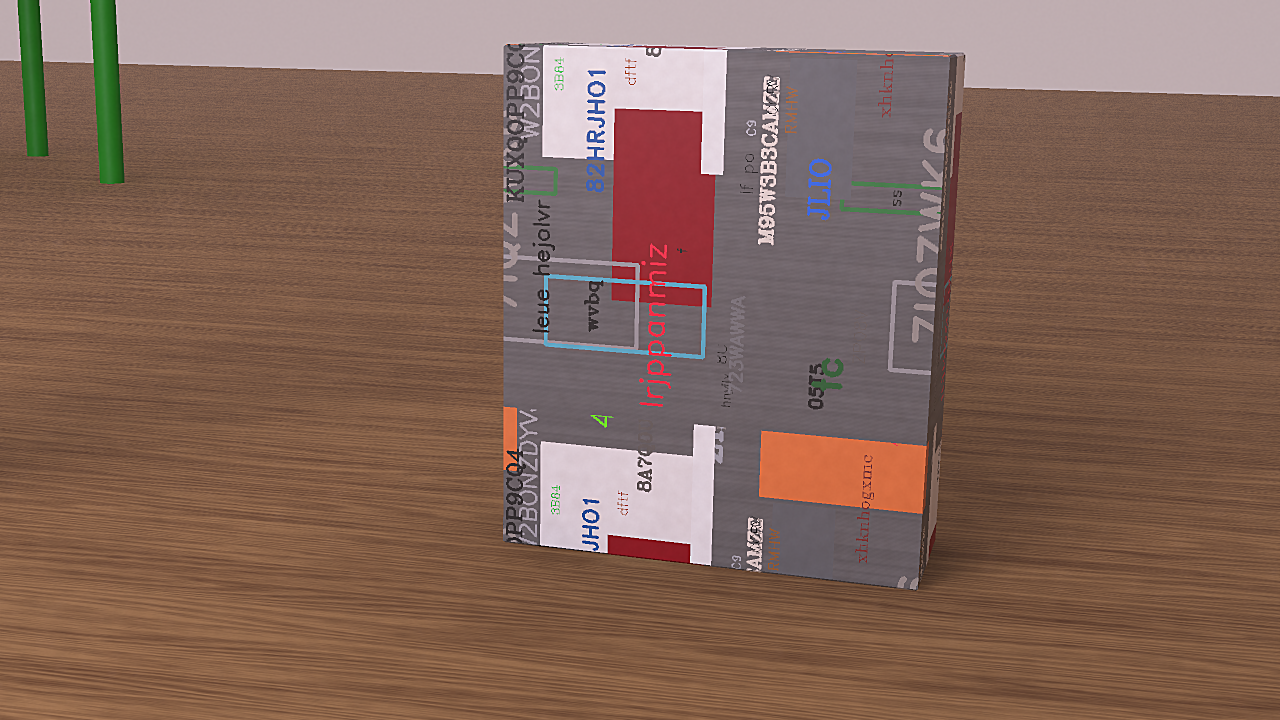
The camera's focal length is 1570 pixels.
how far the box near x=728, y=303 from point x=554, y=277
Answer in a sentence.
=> Going straight from the box near x=728, y=303 to point x=554, y=277 covers 2.7 in.
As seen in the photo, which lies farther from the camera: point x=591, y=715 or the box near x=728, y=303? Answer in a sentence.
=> Out of point x=591, y=715 and the box near x=728, y=303, the one further from the camera is the box near x=728, y=303.
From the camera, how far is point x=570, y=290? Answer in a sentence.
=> Point x=570, y=290 is at a depth of 23.5 in.
